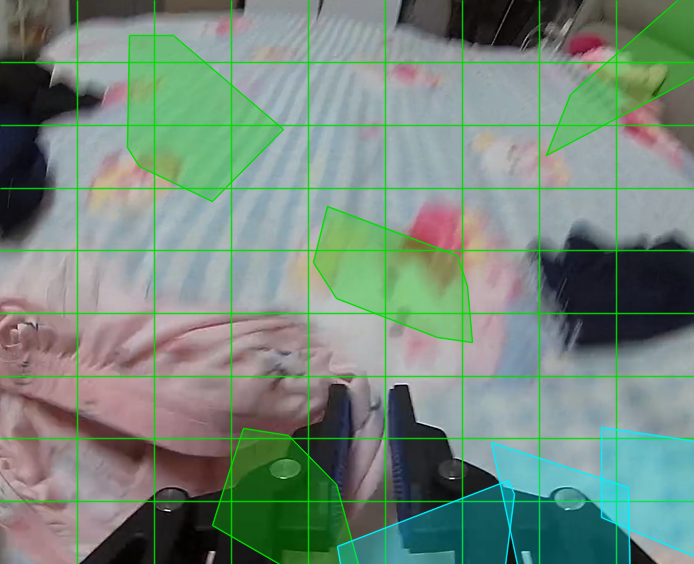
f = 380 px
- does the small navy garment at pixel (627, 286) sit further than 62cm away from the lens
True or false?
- false
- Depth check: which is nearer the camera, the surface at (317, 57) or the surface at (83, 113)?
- the surface at (83, 113)
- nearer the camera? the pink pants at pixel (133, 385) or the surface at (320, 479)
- the surface at (320, 479)
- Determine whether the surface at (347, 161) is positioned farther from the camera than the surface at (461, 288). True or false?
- true
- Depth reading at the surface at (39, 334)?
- 15.6cm
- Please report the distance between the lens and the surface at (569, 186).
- 43.3cm
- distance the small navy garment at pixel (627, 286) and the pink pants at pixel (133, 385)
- 37.5cm
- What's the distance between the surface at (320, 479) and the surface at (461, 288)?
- 22.9cm
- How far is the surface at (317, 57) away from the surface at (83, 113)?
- 49.7cm
